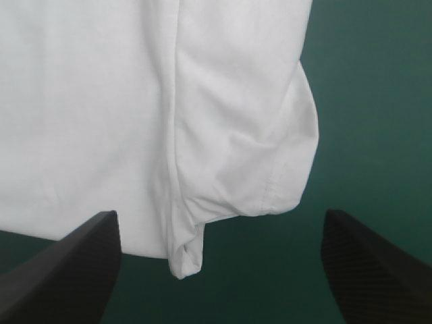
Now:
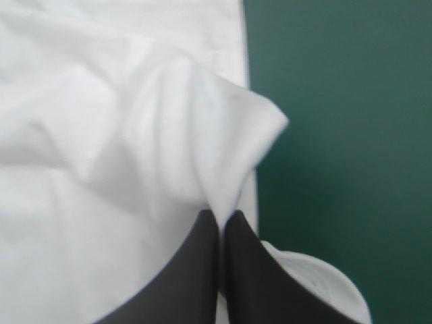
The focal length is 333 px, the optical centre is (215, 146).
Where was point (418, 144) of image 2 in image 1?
[415, 33]
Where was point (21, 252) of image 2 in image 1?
[12, 32]
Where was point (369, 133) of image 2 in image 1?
[382, 11]
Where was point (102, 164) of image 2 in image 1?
out of view
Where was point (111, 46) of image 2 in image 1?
out of view
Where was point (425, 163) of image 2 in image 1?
[414, 51]
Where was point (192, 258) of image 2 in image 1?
on the gripper
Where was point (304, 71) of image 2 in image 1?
out of view
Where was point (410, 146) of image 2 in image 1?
[408, 33]
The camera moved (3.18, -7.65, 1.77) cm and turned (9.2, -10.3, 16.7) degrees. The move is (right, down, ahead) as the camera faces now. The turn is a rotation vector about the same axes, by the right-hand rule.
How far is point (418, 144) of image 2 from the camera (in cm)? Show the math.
Match in image 1: (415, 33)
Lens distortion: small
Corrected for the turn = (415, 33) rotated by (-9.2, 10.3, -16.7) degrees = (453, 15)
Shift in y = 15 - 144 = -129 px
Pixels from centre = 15 - 146 = -131 px
Depth = (focal length * move down - pixels from centre * move ahead) / shift = (333 * (-7.65) - (-131) * 1.77) / (-129) = (-2547.45 - (-231.87)) / (-129) = -2315.58 / (-129) = 18.0 cm
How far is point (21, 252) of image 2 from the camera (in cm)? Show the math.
Match in image 1: (12, 32)
Lens distortion: small
Corrected for the turn = (12, 32) rotated by (-9.2, 10.3, -16.7) degrees = (77, 143)
Shift in y = 143 - 252 = -109 px
Pixels from centre = 143 - 146 = -3 px
Depth = (focal length * move down - pixels from centre * move ahead) / shift = (333 * (-7.65) - (-3) * 1.77) / (-109) = (-2547.45 - (-5.31)) / (-109) = -2542.14 / (-109) = 23.3 cm
